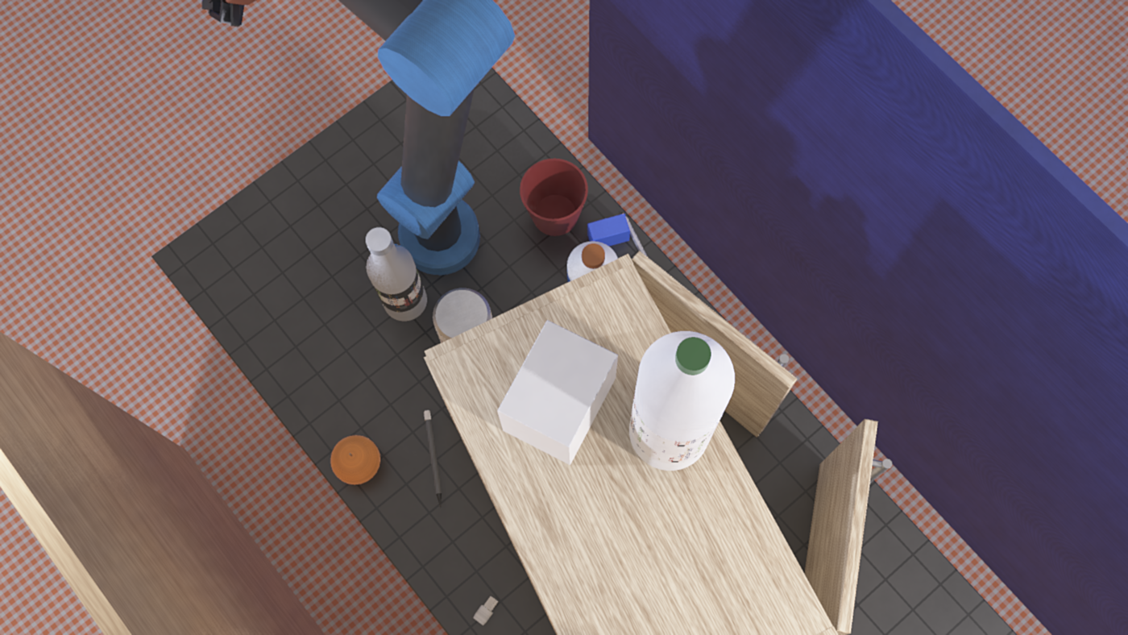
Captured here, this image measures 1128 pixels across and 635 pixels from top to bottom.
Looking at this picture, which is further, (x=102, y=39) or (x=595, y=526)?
(x=102, y=39)

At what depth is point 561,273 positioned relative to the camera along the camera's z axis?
5.519 feet

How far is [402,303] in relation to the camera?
1.59 meters

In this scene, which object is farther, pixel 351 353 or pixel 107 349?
pixel 107 349

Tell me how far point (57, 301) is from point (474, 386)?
1434mm

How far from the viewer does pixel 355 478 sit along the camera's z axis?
155.6 centimetres

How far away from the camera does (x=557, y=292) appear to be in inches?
54.68

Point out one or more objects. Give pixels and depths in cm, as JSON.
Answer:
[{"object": "plug", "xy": [485, 611], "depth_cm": 153.6}, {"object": "bottle", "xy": [395, 276], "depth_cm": 151.8}]

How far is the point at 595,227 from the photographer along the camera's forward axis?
1.66 metres

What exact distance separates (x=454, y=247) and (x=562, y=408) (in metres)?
0.47

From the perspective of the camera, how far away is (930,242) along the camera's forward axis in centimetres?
162.8

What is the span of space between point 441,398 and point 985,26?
63.86 inches

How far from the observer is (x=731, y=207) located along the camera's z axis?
7.002 feet

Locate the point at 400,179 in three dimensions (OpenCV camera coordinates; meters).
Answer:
(-0.201, -0.170, 1.504)

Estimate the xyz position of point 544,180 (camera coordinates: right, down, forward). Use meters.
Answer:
(-0.027, -0.187, 1.676)

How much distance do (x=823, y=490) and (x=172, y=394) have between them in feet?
4.57

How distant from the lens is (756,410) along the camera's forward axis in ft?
4.96

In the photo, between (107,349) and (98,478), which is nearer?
(98,478)
